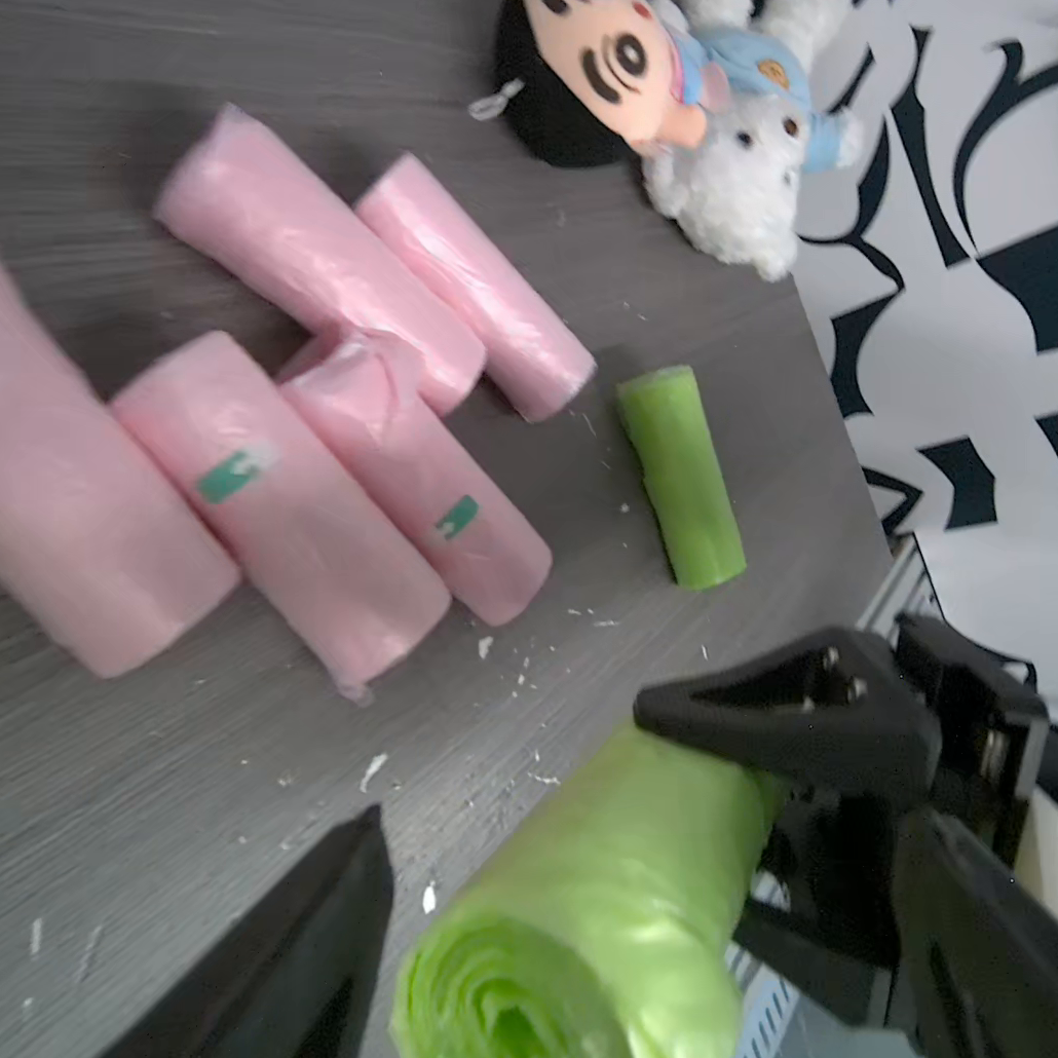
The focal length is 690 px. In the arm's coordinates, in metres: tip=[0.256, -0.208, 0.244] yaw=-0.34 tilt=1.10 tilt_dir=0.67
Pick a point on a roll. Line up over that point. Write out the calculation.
Roll: pixel (586, 928)
Spot straight below the gripper: (160, 809)
Gap right in the picture: about 0.016 m
Gap up in the picture: about -0.011 m
Picture right, in the arm's axes = (cos(yaw), sin(yaw)) = (cos(-0.34), sin(-0.34)) = (0.943, -0.333)
Picture up, in the arm's axes = (-sin(yaw), cos(yaw)) = (0.333, 0.943)
Move = gap right * picture right + gap up * picture up = 0.016 * (0.943, -0.333) + (-0.011) * (0.333, 0.943) = (0.011, -0.016) m
New position = tip + move = (0.256, -0.208) + (0.011, -0.016) = (0.267, -0.224) m
Length of the move = sqrt(0.011^2 + (-0.016)^2) = 0.019 m
Lined up to begin with (within 0.02 m)? 0.019 < 0.02, so yes
